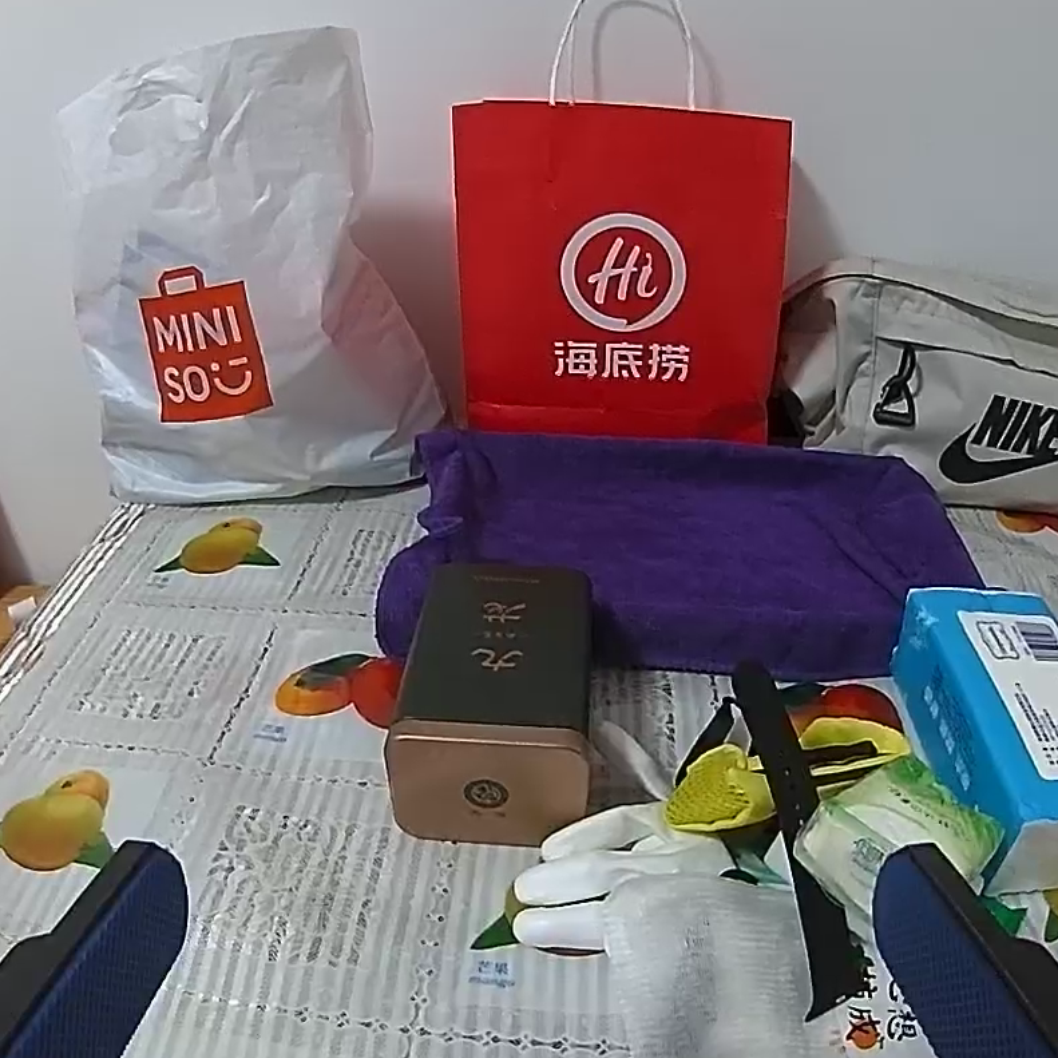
The physical width of the dark tin box at x=494, y=690 comes out to 7.7 cm.
Given the dark tin box at x=494, y=690 and the black strap at x=795, y=824, the farther one from the lens is the dark tin box.
The 3D distance between the blue tissue pack at x=1029, y=730 and the yellow sponge at x=714, y=791 comes to 15.0 cm.
The straight-line distance between the red paper bag at x=621, y=262 and the Miniso bag at x=226, y=289 is 26.0 cm.
Going straight from the grey Nike bag at x=989, y=396 to the black strap at x=795, y=824 covers 43.8 cm.
By my estimate, the white glove at x=614, y=864 is 30.8 cm from the camera.
Depth-wise, of the red paper bag at x=621, y=262 and the Miniso bag at x=226, y=289, the nearer is the Miniso bag.
